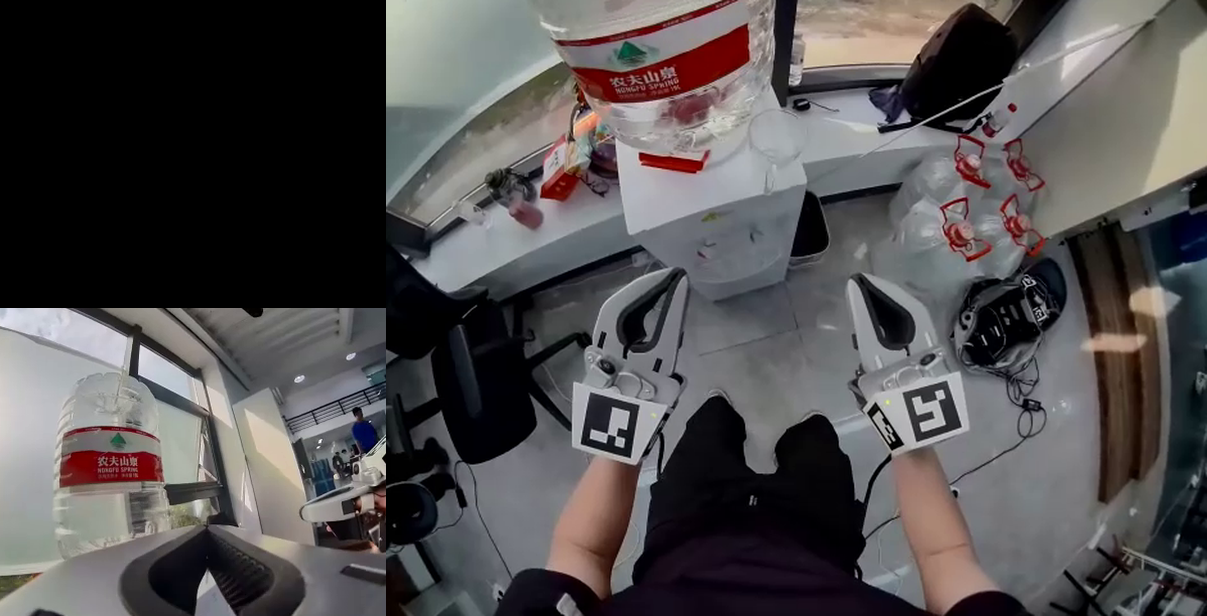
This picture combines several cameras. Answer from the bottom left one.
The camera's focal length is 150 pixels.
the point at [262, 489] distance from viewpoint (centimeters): 119.1
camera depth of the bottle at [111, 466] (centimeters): 23.3
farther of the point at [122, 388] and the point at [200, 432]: point at [200, 432]
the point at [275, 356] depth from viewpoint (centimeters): 187.1
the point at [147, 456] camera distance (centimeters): 28.5
